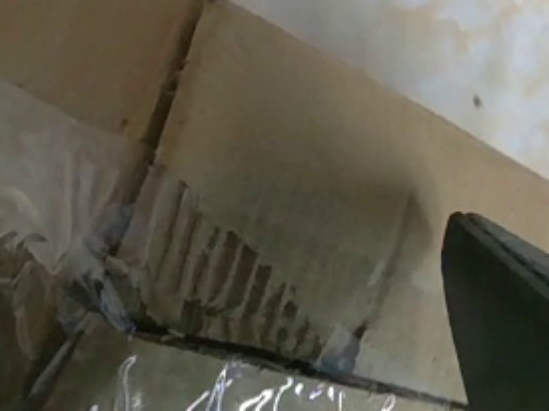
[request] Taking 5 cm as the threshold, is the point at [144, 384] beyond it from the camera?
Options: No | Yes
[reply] Yes
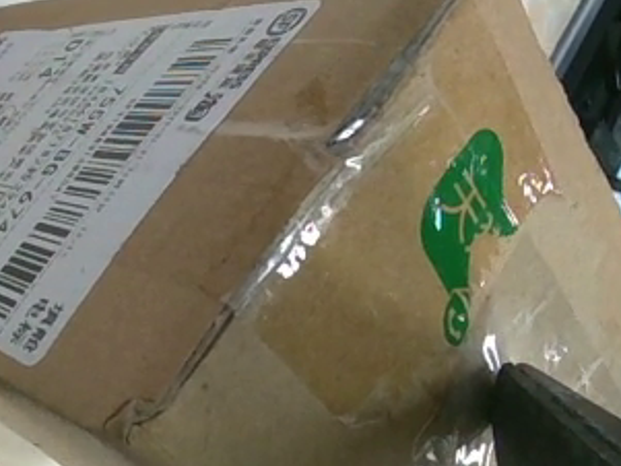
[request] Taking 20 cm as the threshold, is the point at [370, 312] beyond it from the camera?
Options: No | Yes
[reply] No
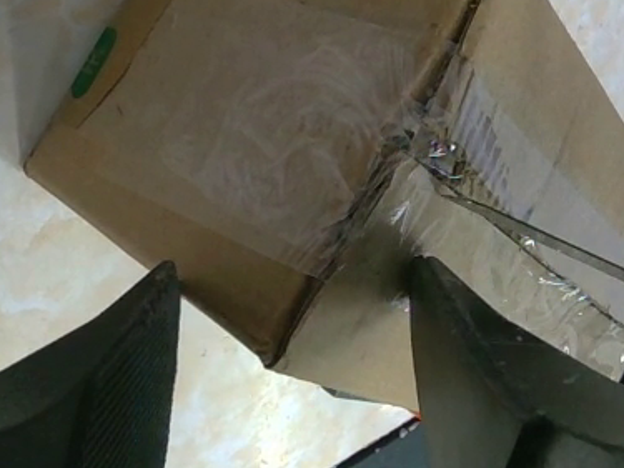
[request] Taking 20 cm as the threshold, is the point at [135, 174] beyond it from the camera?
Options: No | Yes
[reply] No
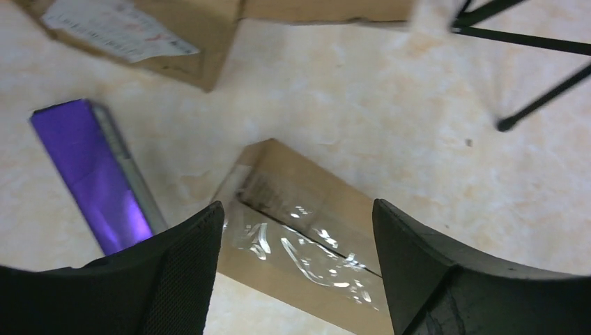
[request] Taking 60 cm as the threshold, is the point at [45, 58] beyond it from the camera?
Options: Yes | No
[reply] No
